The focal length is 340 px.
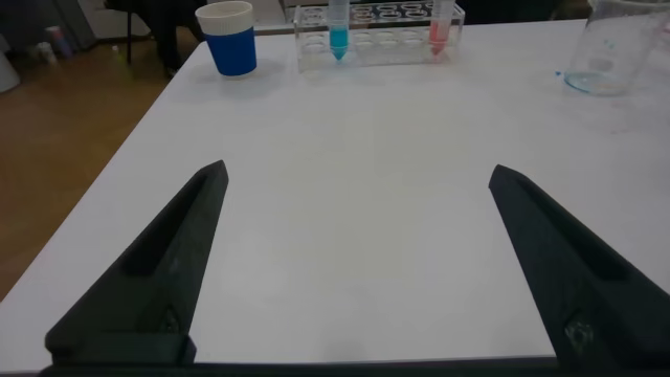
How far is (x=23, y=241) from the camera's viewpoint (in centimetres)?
123.4

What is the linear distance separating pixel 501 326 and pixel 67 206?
5.361ft

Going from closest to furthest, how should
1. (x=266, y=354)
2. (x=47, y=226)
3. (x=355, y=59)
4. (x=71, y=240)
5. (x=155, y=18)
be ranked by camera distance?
(x=266, y=354), (x=71, y=240), (x=355, y=59), (x=47, y=226), (x=155, y=18)

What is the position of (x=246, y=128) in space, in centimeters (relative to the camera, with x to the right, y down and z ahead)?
(-10.0, -7.1, 40.7)

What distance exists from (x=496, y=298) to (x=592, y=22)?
0.364m

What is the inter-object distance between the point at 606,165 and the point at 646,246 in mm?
99

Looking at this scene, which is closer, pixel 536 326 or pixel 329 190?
pixel 536 326

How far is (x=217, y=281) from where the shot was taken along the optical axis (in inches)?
9.98

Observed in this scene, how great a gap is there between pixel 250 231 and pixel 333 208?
2.93 inches

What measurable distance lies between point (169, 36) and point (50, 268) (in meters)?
2.064

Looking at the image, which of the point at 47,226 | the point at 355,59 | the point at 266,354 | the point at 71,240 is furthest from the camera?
the point at 47,226

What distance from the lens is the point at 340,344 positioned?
21.5cm

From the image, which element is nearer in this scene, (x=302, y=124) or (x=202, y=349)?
(x=202, y=349)

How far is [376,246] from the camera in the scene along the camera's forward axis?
270 mm

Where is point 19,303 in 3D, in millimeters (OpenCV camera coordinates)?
(-228, 85, 247)

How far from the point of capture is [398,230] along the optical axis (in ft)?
0.920

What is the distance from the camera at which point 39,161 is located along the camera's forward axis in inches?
62.79

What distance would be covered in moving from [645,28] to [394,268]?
0.391 metres

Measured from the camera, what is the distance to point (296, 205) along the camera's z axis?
0.307 metres

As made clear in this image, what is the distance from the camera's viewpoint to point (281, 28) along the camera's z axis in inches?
77.50

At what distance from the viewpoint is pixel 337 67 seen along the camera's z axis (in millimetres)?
517

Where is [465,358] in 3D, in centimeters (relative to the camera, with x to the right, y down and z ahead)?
(8.3, 10.5, 20.5)
